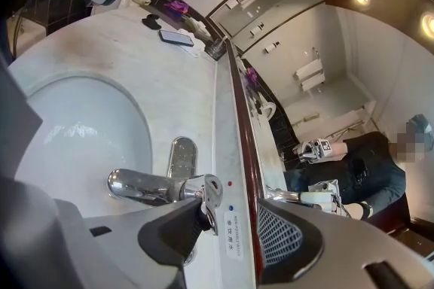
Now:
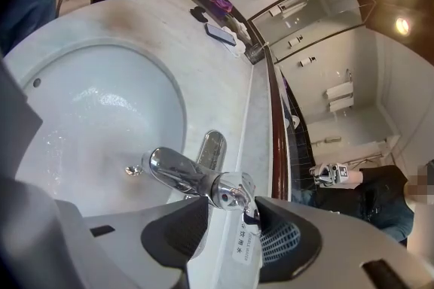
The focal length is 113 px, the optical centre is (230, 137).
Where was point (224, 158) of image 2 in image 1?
[197, 161]
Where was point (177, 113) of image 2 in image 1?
[141, 128]
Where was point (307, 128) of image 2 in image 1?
[285, 111]
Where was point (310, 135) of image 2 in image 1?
[288, 117]
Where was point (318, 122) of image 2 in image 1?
[294, 103]
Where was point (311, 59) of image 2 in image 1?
[275, 44]
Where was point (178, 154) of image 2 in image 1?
[133, 172]
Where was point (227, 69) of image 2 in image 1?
[187, 72]
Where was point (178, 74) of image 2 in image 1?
[134, 90]
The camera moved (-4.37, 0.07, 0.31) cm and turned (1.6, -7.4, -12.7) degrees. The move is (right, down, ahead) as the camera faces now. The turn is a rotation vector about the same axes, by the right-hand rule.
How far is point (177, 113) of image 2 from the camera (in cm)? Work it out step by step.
Same point in image 1: (141, 128)
Lens distortion: too large to triangulate
Depth by eye ≈ 23.6 cm
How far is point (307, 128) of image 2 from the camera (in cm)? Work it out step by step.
Same point in image 1: (285, 111)
Lens distortion: too large to triangulate
Depth by eye ≈ 159.0 cm
